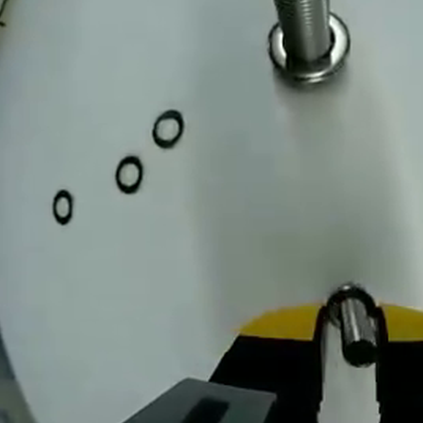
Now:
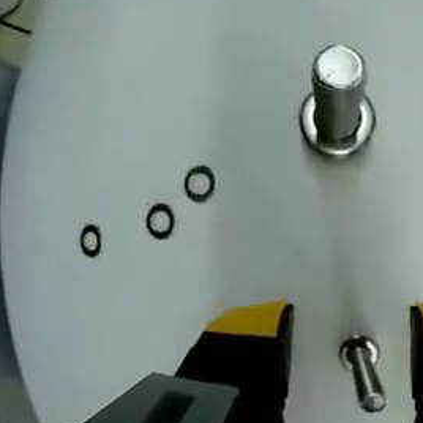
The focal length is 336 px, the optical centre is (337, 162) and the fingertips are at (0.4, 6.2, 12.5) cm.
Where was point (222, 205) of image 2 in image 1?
[193, 148]
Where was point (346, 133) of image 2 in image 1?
[318, 54]
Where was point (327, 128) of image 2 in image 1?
[296, 48]
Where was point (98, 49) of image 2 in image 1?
[70, 18]
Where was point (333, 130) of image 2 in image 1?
[303, 49]
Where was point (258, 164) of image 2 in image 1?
[228, 101]
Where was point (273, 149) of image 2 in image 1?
[244, 84]
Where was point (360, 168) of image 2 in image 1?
[336, 92]
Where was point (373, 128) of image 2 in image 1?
[348, 50]
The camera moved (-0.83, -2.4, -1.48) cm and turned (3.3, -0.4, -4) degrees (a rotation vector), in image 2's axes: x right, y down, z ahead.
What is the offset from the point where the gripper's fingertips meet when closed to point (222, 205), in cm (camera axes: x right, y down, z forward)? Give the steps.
In image 1: (193, 148)
Lens distortion: noticeable, but triangulation still works here
With the camera's turn undone = (193, 148) rotated by (-3.3, 0.4, 4) degrees = (197, 157)
Disparity in y = 157 - 205 = -48 px
Pixels from centre = 157 - 162 = -5 px
Depth = (focal length × move down - pixels from centre × move ahead) / disparity = (336 × (-2.4) - (-5) × (-1.48)) / (-48) = (-806.4 - 7.4) / (-48) = -813.8 / (-48) = 17.0 cm
Right of the camera ≈ -6.1 cm
Down from the camera ≈ 2.3 cm
From the fingertips = (right, down, depth) - fingertips = (-6.1, 2.3, 17.0) - (0.4, 6.2, 12.5) = (-6.5, -3.9, 4.5) cm
If I closed now, would that point be between the fingertips? no
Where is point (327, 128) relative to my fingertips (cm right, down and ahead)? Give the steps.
In image 1: (296, 48)
Lens distortion: too large to triangulate
Depth ≈ 14.3 cm
Right of the camera = (x - centre x) × depth / focal length = (327 - 337) × 14.3 / 336 = -0.4 cm
Down from the camera = (y - centre y) × depth / focal length = (128 - 162) × 14.3 / 336 = -1.4 cm
From the fingertips = (right, down, depth) - fingertips = (-0.4, -1.4, 14.3) - (0.4, 6.2, 12.5) = (-0.8, -7.6, 1.8) cm
If I closed now, would that point be between the fingertips? no
